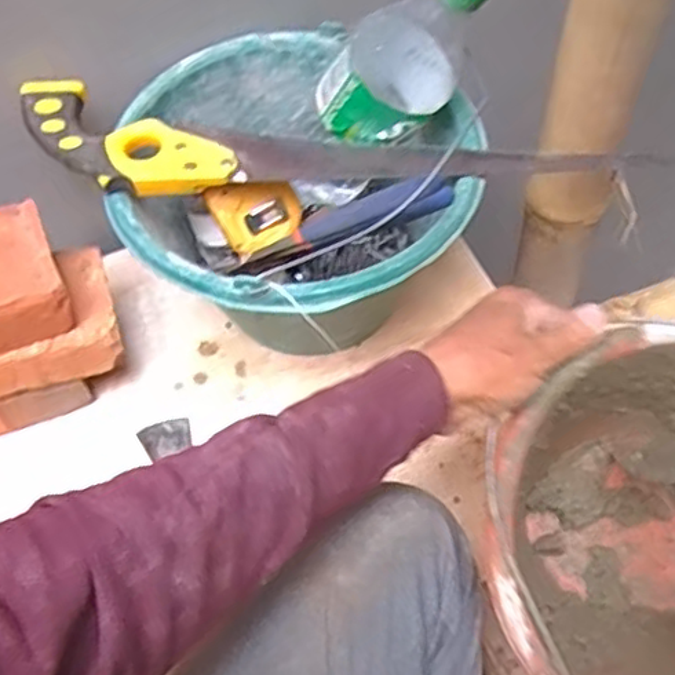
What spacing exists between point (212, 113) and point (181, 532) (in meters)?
0.43

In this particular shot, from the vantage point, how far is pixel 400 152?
57.5 centimetres

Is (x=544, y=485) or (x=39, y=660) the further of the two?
(x=544, y=485)

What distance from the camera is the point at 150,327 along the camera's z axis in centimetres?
73.2

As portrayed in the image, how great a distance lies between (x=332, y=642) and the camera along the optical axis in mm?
445

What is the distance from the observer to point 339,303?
0.53 metres

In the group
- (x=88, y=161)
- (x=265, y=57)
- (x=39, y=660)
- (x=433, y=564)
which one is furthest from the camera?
(x=265, y=57)

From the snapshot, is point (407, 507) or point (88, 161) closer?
point (407, 507)

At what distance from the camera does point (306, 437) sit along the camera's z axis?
1.282 feet

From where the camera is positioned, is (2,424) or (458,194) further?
(2,424)

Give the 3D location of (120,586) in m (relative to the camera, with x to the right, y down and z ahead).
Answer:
(-0.088, 0.101, 0.337)

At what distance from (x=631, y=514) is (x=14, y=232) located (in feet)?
1.66

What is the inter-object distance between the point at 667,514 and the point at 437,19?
0.40 metres

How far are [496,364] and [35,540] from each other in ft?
0.77

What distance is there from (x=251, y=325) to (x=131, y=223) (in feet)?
0.62

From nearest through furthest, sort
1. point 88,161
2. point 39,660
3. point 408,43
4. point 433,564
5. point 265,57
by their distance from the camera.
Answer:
point 39,660 < point 433,564 < point 408,43 < point 88,161 < point 265,57

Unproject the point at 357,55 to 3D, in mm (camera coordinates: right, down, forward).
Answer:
(14, -199, 542)

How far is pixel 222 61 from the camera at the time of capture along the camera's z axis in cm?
65.5

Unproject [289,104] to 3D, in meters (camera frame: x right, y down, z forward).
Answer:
(-0.042, -0.209, 0.696)

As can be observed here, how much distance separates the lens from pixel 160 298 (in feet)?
2.43

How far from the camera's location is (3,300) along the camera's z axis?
22.13 inches

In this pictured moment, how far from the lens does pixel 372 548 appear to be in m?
0.47

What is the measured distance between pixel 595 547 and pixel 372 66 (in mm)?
384
